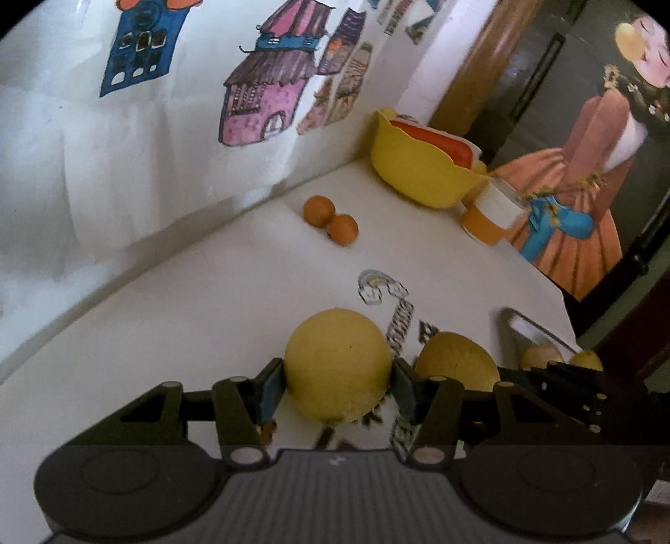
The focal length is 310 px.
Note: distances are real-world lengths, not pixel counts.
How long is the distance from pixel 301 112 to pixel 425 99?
0.429 m

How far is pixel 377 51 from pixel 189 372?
1.202 feet

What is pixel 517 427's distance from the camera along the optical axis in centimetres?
6.3

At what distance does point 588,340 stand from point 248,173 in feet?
4.114

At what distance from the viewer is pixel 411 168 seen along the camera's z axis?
407mm

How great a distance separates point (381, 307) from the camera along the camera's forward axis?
0.258 meters

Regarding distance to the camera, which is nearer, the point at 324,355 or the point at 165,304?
the point at 324,355

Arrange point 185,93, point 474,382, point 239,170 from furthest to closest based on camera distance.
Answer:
point 239,170 > point 474,382 > point 185,93

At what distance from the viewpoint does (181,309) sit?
0.174 m

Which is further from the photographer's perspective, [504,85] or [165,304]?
[504,85]

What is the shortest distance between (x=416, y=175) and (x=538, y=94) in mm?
555

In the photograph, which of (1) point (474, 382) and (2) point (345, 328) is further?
(1) point (474, 382)

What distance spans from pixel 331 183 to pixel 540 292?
0.400 m

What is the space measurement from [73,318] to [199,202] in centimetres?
10.8

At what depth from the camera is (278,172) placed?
0.247 meters

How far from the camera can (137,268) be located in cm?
17.4

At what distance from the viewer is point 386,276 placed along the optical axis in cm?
29.4

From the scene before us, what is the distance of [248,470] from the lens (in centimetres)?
5.4

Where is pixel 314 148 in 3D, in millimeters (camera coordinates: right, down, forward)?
(-25, -148, 300)

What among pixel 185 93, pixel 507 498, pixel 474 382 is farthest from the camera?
pixel 474 382

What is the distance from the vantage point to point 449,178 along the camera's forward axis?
1.303 feet

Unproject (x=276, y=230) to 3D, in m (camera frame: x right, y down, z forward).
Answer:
(-0.055, -0.053, 0.269)

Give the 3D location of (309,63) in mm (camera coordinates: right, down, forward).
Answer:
(-20, -161, 176)
